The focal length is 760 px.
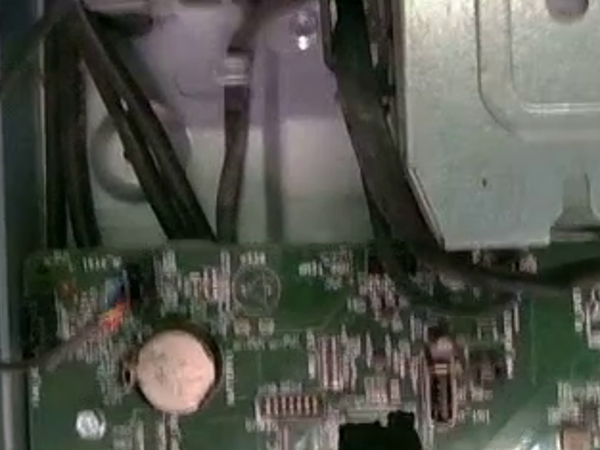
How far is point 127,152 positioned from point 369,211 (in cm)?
6.6

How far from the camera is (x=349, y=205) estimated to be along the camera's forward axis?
0.682 feet

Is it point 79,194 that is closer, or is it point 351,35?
point 351,35

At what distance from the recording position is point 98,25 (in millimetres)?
198

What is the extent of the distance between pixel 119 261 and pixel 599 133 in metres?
0.130

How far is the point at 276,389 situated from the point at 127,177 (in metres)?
0.070

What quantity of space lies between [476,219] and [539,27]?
0.029 meters

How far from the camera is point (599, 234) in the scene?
110 millimetres

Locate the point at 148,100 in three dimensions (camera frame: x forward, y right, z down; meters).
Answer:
(0.212, -0.042, -0.035)

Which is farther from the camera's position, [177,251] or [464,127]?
[177,251]

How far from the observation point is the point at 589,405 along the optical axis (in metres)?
0.195

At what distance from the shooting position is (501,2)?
107 millimetres

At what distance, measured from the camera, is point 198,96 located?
0.211 m

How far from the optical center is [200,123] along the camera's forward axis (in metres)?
0.211

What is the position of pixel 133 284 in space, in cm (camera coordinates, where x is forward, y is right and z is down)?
(18.4, -3.9, 1.4)

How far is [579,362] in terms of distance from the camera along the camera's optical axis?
194mm

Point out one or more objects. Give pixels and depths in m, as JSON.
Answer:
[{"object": "coin battery", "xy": [173, 368], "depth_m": 0.195}, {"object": "metal drive cage", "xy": [568, 39], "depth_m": 0.107}]
